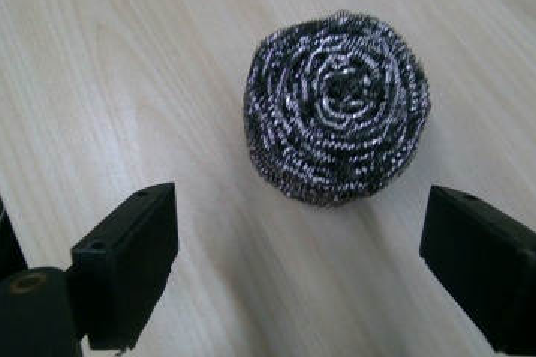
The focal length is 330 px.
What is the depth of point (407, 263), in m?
0.12
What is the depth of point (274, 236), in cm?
12.6
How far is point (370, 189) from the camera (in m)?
0.09
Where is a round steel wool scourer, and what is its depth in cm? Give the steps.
Position in the image: (337, 105)
Opposite edges: (245, 136), (428, 83)
Apparent size = √((428 - 245)² + (136 - 83)²) = 191 px
Physical size ≈ 5.7 cm
Distance from the camera = focal length × physical size / apparent size = 330 × 5.7 / 191 = 9.8 cm
